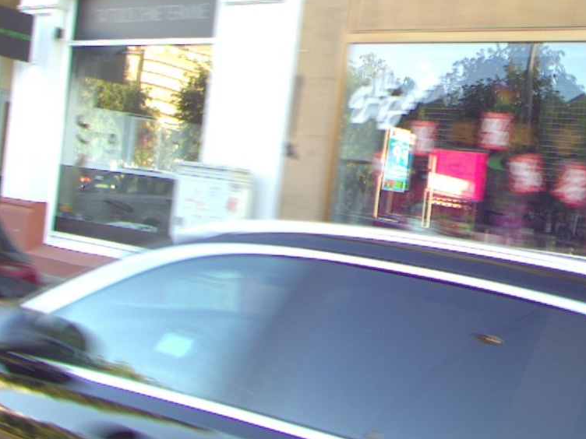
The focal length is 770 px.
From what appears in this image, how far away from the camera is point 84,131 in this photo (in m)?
10.8

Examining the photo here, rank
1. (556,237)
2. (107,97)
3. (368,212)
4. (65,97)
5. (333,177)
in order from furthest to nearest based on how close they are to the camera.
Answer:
(107,97)
(65,97)
(368,212)
(333,177)
(556,237)

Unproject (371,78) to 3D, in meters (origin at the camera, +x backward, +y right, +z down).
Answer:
(-7.66, 0.79, -1.36)

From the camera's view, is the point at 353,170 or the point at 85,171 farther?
the point at 85,171

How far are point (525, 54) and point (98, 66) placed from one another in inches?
249

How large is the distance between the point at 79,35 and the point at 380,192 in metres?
4.80

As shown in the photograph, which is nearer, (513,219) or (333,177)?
(513,219)

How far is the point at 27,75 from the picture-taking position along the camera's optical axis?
10625 mm

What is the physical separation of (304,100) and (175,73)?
6.87 m

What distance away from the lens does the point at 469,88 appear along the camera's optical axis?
1017cm

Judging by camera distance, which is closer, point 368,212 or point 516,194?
point 516,194

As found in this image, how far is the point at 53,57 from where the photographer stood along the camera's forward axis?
408 inches

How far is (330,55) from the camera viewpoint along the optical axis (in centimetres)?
739

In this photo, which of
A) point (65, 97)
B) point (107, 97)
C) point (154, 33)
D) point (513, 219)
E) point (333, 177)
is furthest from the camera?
point (107, 97)

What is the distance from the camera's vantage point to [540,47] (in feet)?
21.1

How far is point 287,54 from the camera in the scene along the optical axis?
7775mm

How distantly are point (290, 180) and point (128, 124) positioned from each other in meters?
4.20

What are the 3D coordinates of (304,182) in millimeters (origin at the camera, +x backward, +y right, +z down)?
(-7508, 123, -347)

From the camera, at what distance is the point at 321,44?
24.5 ft

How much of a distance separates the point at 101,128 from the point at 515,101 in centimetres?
617

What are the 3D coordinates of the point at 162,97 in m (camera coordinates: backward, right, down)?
(-13.75, -2.21, -2.04)

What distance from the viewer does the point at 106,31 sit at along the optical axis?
10.1 m

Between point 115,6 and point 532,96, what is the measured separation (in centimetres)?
628
